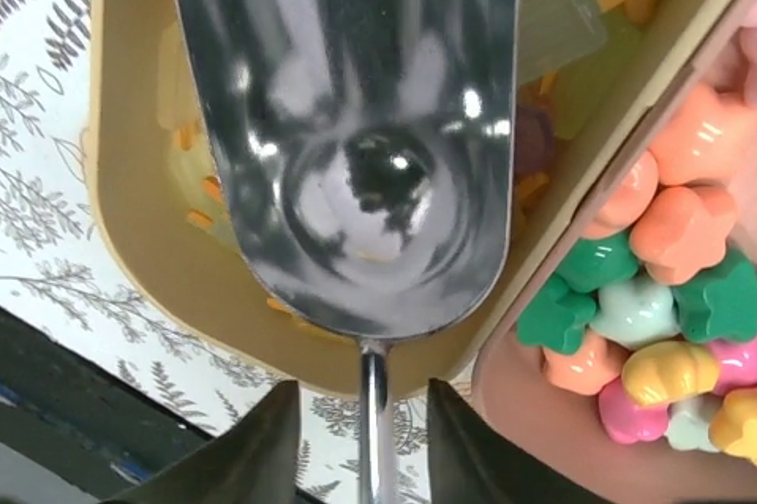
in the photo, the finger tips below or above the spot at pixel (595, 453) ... above
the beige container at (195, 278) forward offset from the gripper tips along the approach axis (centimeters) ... 4.0
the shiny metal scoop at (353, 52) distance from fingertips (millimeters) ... 79
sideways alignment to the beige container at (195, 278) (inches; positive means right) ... -1.9
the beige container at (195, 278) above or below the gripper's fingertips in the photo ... above
